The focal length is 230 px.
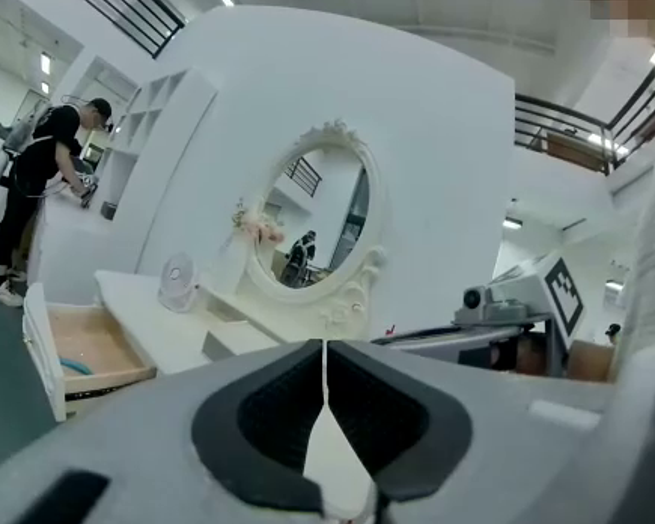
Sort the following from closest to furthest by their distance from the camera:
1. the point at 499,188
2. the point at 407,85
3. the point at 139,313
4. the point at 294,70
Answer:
the point at 139,313, the point at 499,188, the point at 407,85, the point at 294,70

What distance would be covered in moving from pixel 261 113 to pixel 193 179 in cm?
53.1

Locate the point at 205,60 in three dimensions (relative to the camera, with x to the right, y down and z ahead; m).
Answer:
(-1.081, -1.727, 1.371)

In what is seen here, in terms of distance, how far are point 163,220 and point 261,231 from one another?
2.728ft

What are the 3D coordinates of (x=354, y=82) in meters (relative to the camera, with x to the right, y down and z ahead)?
(0.128, -0.809, 0.832)

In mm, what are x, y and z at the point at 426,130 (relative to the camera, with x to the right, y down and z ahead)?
(369, -474, 706)

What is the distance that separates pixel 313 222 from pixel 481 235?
572mm

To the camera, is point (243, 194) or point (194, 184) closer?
point (243, 194)

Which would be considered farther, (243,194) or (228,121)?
(228,121)

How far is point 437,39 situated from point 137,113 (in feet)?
13.435

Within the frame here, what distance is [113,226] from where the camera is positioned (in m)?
0.978

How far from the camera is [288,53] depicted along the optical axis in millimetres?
1016

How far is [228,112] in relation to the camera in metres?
1.099

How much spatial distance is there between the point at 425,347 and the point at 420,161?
0.742 meters

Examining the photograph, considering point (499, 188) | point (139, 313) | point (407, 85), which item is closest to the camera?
point (139, 313)

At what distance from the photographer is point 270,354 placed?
10.1 centimetres

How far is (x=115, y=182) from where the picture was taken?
130.3cm

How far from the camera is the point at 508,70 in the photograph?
1923 mm

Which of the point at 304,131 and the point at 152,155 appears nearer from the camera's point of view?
the point at 304,131

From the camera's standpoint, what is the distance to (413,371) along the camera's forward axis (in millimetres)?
78

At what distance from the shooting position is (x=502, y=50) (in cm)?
193.9

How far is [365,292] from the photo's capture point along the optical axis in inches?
27.19

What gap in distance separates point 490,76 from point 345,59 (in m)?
0.692
